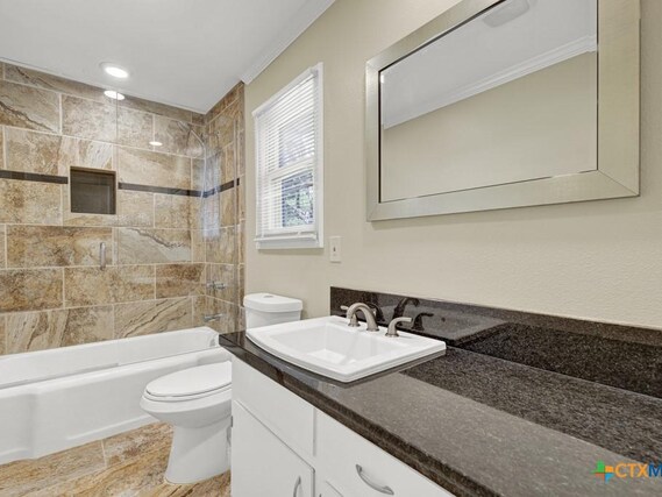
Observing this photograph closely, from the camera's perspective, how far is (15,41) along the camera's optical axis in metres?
2.09

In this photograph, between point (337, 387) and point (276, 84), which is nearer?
point (337, 387)

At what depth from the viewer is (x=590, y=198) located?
866 mm

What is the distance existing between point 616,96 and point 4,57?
11.3 feet

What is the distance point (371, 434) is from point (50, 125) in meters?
3.14

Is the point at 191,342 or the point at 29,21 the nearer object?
the point at 29,21

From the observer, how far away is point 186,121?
3.10m

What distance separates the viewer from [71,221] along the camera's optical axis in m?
2.55

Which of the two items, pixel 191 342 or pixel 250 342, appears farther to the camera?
pixel 191 342

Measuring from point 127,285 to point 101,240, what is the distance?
1.39 feet

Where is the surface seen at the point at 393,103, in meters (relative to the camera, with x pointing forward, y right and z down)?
(1.39, 0.26, -0.61)

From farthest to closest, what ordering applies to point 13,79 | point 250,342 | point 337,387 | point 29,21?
point 13,79
point 29,21
point 250,342
point 337,387

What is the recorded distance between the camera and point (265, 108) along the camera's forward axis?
7.38 feet

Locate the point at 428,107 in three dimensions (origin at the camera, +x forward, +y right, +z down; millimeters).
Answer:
(1279, 377, -544)

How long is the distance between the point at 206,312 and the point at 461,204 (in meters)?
2.60

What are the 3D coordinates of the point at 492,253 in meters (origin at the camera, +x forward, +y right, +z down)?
(1.08, 0.53, 0.02)

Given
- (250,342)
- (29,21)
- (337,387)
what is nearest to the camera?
(337,387)

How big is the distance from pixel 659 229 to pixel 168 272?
3.17 metres

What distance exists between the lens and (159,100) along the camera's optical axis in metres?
2.89

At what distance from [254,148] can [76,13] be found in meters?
1.22

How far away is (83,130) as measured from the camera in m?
2.58

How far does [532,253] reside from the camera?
99 centimetres

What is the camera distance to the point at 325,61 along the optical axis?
1769 millimetres
